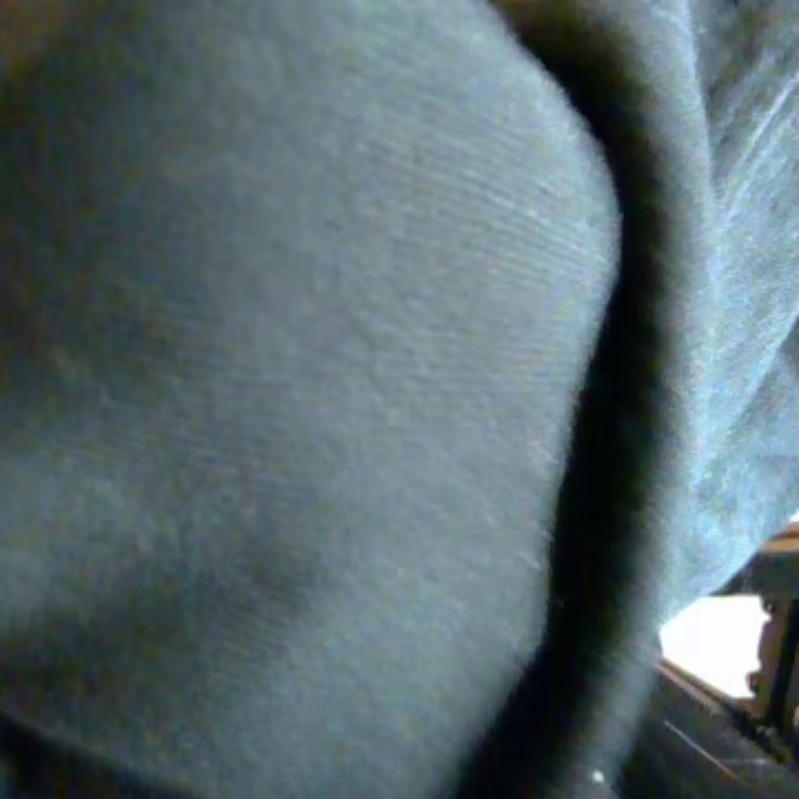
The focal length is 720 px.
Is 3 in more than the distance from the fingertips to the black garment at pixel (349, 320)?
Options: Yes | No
Yes
